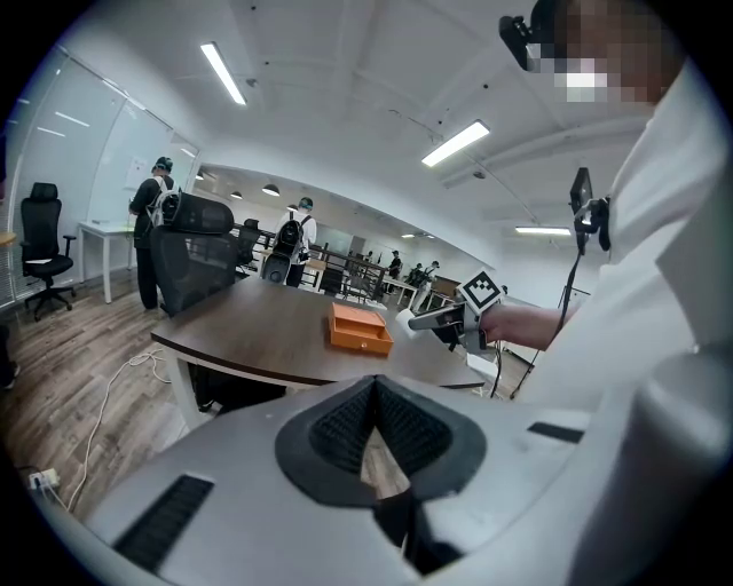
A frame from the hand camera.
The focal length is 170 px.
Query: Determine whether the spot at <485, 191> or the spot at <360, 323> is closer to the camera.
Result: The spot at <360, 323>.
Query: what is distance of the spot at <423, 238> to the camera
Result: 5.07 m.
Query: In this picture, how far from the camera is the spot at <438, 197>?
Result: 3.53 m.
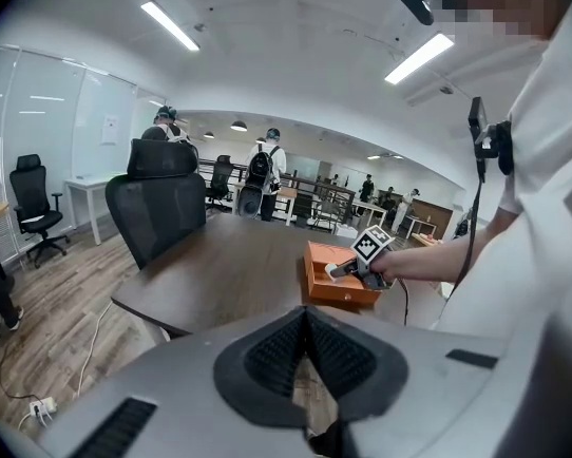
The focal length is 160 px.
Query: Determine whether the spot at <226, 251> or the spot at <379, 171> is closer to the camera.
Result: The spot at <226, 251>.
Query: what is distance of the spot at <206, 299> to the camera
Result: 0.38 m.
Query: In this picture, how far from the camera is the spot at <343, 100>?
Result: 2.54 m.
